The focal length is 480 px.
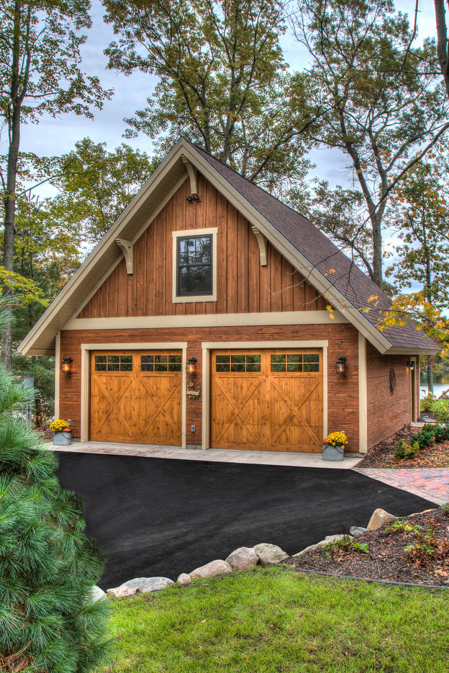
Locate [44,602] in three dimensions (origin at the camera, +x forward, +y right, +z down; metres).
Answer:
(1.80, -0.68, 1.01)

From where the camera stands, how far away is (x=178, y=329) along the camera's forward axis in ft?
36.4

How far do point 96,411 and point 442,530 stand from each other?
920 centimetres

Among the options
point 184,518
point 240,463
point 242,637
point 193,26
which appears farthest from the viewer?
point 193,26

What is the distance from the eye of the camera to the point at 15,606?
1.73 meters

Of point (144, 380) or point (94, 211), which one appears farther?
point (94, 211)

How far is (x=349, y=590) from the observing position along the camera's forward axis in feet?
11.9

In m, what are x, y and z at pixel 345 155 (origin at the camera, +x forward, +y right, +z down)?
(20.74, 5.25, -7.88)

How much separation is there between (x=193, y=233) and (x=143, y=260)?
140cm

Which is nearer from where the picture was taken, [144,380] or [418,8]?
[418,8]

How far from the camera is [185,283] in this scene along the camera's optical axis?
36.6ft

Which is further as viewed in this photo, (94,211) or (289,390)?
(94,211)

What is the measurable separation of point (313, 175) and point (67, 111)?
11843 millimetres

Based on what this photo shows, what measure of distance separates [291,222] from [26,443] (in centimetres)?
1215

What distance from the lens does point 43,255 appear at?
19617mm

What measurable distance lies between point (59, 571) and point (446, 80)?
18.1 feet

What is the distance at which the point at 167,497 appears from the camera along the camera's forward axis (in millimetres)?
7063

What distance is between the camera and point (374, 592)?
3.55 metres

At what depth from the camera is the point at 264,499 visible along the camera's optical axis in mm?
6839

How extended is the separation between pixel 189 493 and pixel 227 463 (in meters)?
2.14

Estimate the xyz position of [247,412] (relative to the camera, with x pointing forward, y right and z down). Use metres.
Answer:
(10.60, 0.50, 1.68)

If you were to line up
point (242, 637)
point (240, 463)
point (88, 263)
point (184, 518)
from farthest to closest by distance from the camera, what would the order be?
point (88, 263) → point (240, 463) → point (184, 518) → point (242, 637)

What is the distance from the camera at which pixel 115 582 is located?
4.25 meters
